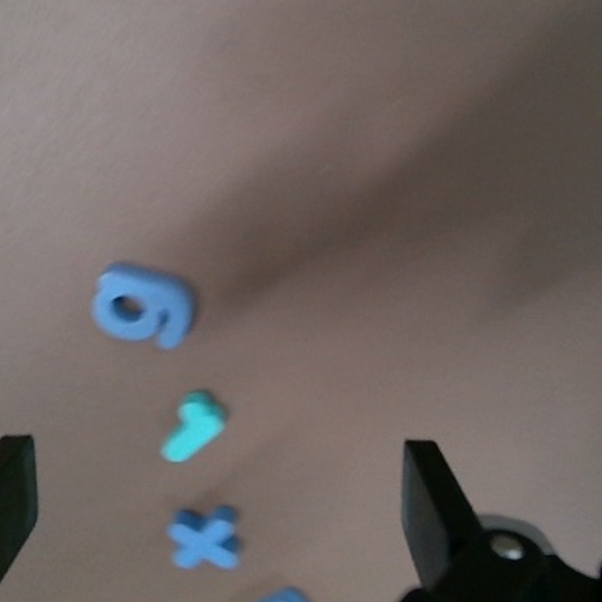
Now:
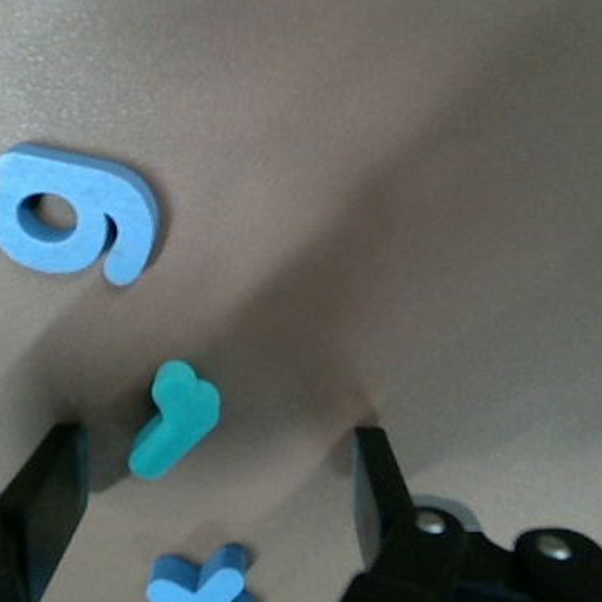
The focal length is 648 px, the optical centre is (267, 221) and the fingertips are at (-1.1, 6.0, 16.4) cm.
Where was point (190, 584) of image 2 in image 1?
[196, 528]
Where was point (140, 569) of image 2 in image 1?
[165, 516]
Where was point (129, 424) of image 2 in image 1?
[163, 429]
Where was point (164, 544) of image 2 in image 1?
[181, 502]
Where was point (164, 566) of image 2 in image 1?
[180, 516]
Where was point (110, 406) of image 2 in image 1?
[152, 419]
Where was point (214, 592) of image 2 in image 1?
[211, 534]
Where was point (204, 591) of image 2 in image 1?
[205, 532]
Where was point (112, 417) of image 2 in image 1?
[153, 425]
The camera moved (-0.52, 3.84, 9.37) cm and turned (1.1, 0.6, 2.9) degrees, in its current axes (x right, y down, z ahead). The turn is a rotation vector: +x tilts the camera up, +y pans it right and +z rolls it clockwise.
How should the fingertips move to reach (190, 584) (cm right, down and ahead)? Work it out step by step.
In image 1: (196, 528)
Lens distortion: small
Without the rotation = (196, 528) rotated by (-1.1, -0.6, -2.9) degrees = (205, 547)
Parallax in y = 547 - 584 = -37 px
Pixels from centre = 547 - 221 = 326 px
Depth = (focal length * move down - pixels from centre * move ahead) / parallax = (648 * 3.84 - 326 * 9.37) / (-37) = (2488.32 - 3054.62) / (-37) = -566.3 / (-37) = 15.3 cm
Right of the camera = (x - centre x) * depth / focal length = (190 - 267) * 15.3 / 648 = -1.8 cm
Down from the camera = (y - centre y) * depth / focal length = (584 - 221) * 15.3 / 648 = 8.6 cm
From the fingertips = (right, down, depth) - fingertips = (-1.8, 8.6, 15.3) - (-1.1, 6.0, 16.4) = (-0.7, 2.6, -1.1) cm
Between the fingers? no
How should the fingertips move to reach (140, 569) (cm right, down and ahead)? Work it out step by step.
In image 1: (165, 516)
Lens distortion: small
Without the rotation = (165, 516) rotated by (-1.1, -0.6, -2.9) degrees = (173, 537)
Parallax in x = 173 - 140 = 33 px
Pixels from centre = 173 - 267 = -94 px
Depth = (focal length * move right - pixels from centre * move ahead) / parallax = (648 * (-0.52) - (-94) * 9.37) / 33 = (-336.96 - (-880.78)) / 33 = 543.82 / 33 = 16.5 cm
Right of the camera ≈ -3.3 cm
Down from the camera ≈ 9.0 cm
From the fingertips = (right, down, depth) - fingertips = (-3.3, 9.0, 16.5) - (-1.1, 6.0, 16.4) = (-2.2, 3.0, 0.1) cm
Between the fingers? no
